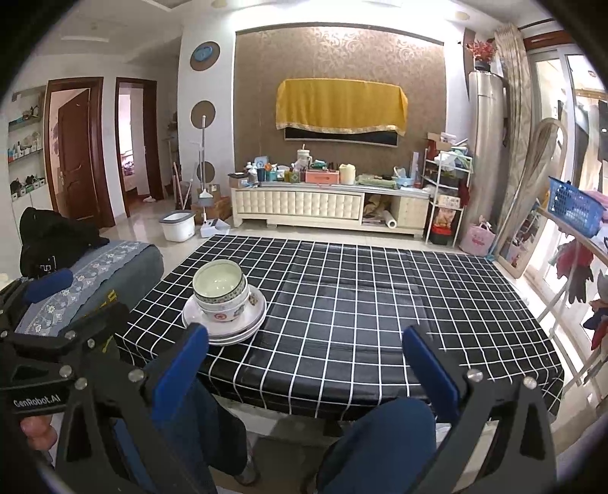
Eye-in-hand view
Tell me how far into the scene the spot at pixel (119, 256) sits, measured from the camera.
28.0 inches
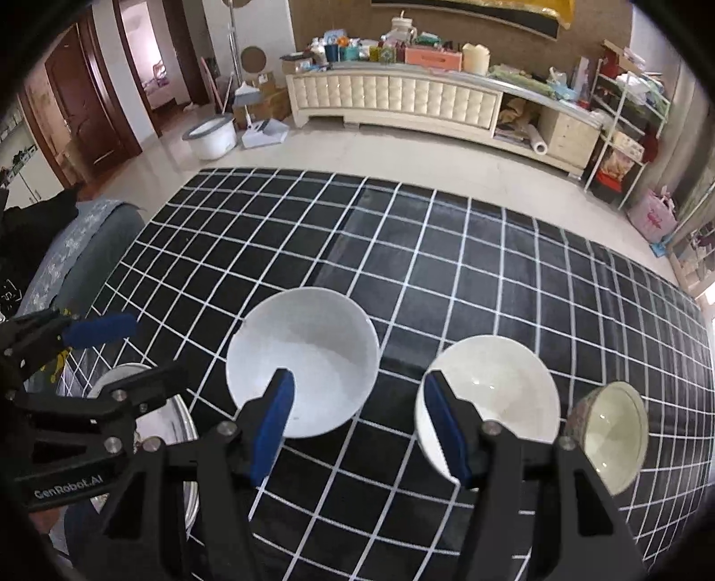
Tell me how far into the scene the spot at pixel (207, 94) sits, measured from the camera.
84.1 inches
